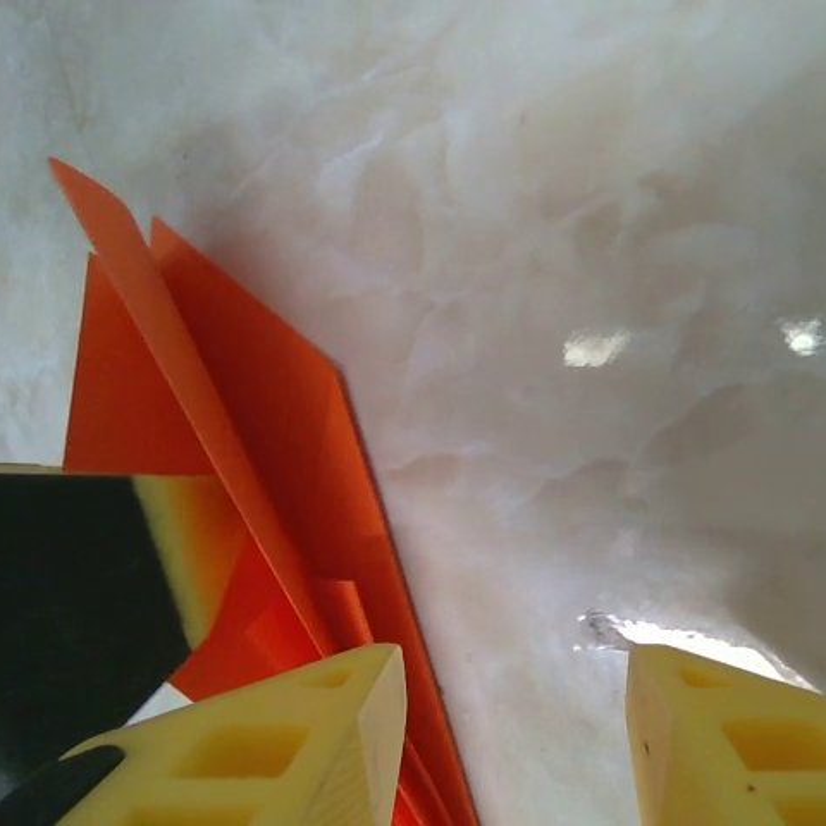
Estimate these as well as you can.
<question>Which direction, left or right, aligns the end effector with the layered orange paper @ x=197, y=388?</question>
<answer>left</answer>
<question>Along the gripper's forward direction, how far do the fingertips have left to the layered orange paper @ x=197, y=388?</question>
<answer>~0.075 m</answer>
